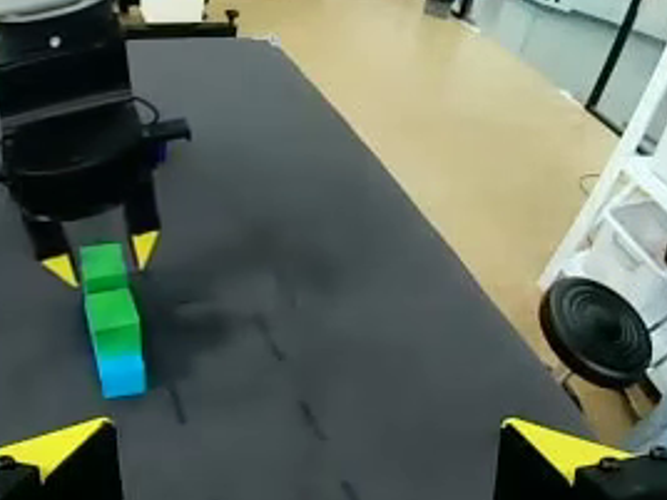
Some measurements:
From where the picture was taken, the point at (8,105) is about 204 mm away.
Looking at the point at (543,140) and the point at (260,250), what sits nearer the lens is the point at (260,250).
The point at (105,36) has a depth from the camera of 216 mm.
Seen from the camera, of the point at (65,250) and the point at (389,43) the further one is the point at (389,43).
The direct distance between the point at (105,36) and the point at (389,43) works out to 3036 mm.
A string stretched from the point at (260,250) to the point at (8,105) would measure 279 mm.
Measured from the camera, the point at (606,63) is 2844 mm away.
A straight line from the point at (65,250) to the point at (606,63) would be 3371 mm long.
